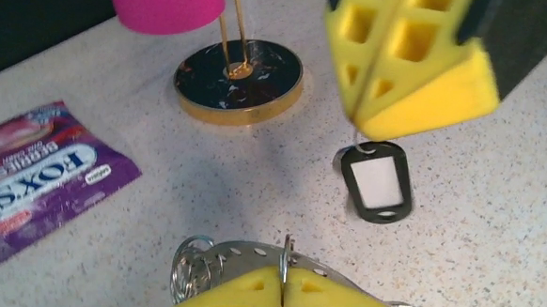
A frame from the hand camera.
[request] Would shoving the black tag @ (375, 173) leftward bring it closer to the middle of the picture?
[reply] yes
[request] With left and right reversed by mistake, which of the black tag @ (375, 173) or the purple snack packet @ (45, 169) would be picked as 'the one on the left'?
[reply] the black tag
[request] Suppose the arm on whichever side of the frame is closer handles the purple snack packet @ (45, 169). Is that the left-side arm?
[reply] yes
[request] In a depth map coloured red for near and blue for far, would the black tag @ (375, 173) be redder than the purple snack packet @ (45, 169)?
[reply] yes
